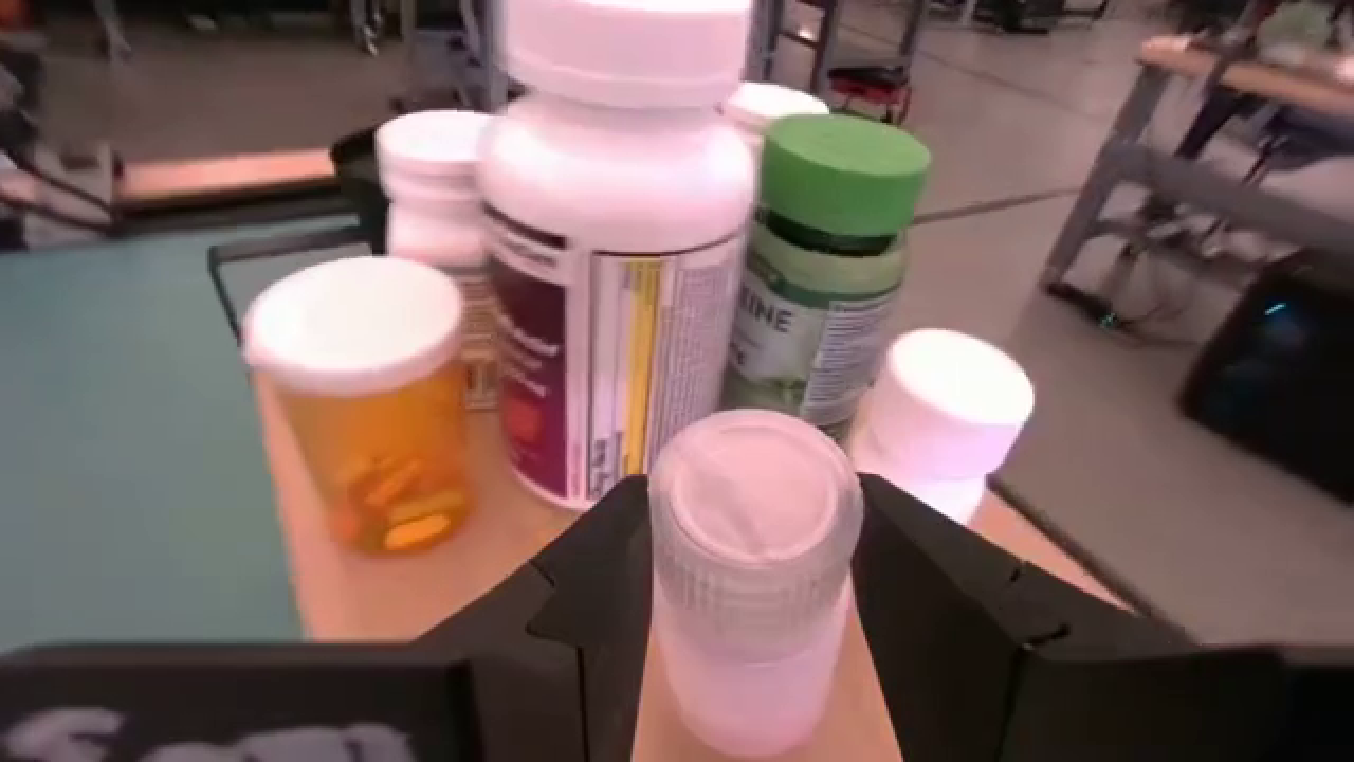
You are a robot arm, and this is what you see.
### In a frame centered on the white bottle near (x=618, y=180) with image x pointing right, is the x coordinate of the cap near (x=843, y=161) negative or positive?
Positive.

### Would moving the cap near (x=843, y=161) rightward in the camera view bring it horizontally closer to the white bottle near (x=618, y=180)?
No.

